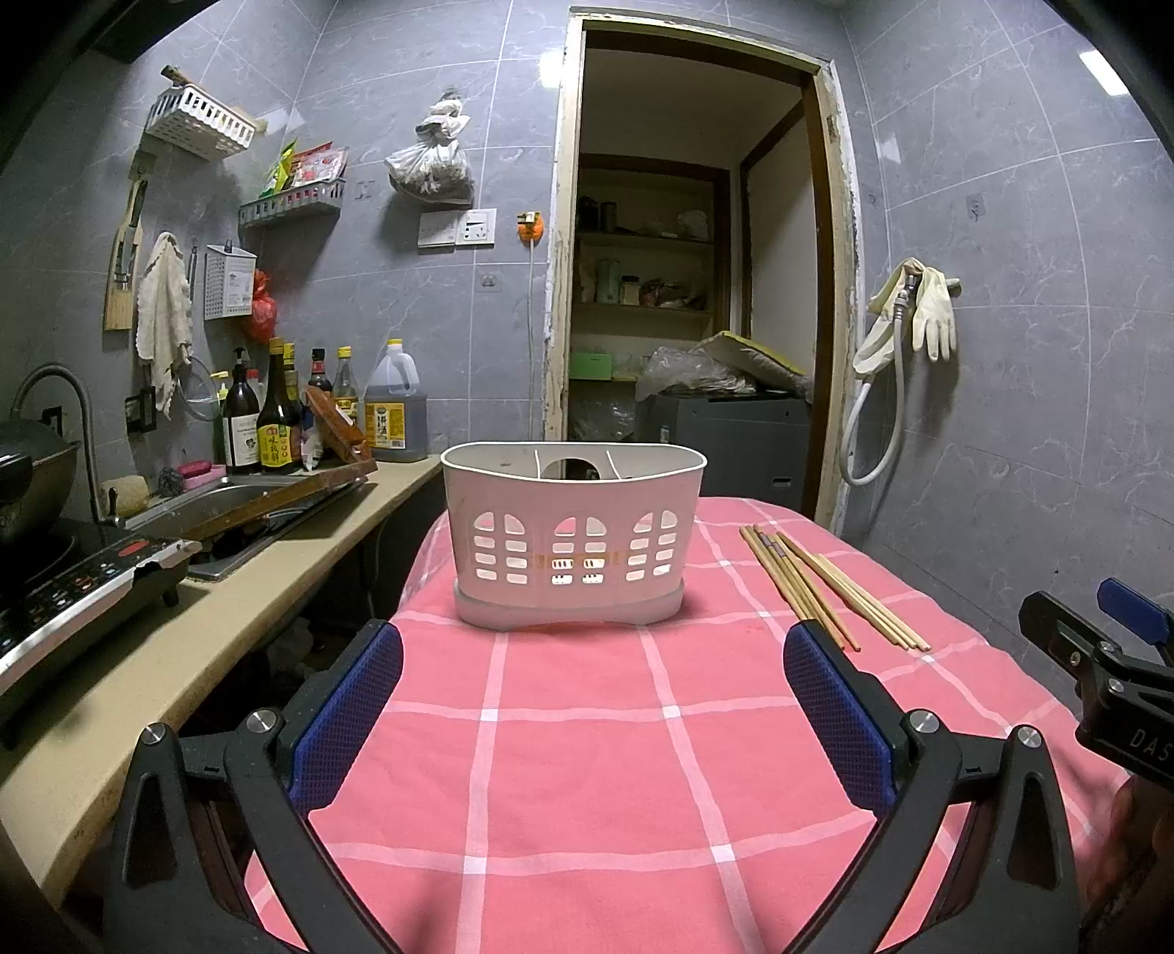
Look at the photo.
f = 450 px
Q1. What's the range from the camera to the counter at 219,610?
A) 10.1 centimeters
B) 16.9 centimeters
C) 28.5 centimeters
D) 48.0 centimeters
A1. C) 28.5 centimeters

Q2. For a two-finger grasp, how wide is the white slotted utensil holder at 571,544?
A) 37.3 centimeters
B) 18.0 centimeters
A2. B) 18.0 centimeters

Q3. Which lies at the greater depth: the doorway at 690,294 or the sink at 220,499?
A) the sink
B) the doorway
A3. B) the doorway

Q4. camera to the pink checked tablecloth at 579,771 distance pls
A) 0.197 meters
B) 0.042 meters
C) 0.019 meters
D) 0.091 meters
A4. A) 0.197 meters

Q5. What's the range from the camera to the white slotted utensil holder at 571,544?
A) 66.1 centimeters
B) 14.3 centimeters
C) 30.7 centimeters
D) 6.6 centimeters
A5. C) 30.7 centimeters

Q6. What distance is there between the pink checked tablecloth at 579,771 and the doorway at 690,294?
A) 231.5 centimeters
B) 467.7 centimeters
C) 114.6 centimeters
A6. A) 231.5 centimeters

